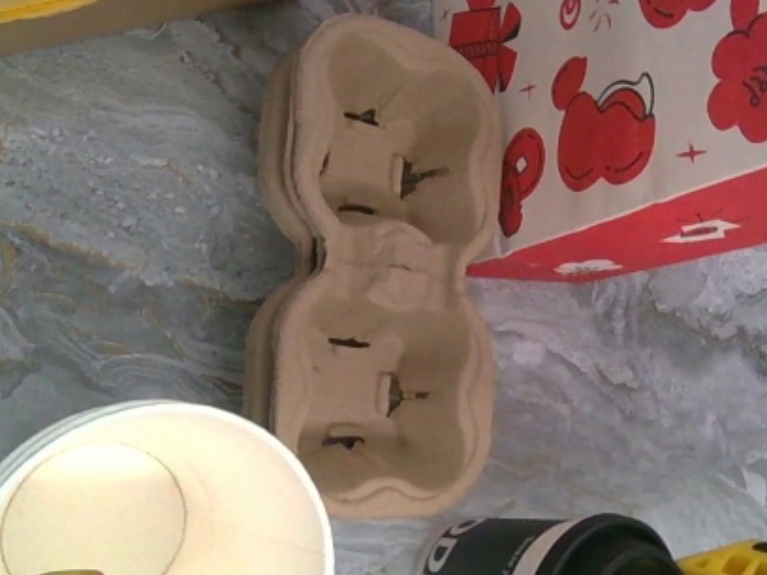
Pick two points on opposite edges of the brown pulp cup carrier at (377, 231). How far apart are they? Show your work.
True span ≈ 20.9 cm
Opposite edges: (361, 516), (390, 22)
Apparent span = sqrt((390 - 361)^2 + (516 - 22)^2) = 495 px
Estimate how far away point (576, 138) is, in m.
0.315
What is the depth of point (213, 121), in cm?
34.4
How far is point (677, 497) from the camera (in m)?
0.500
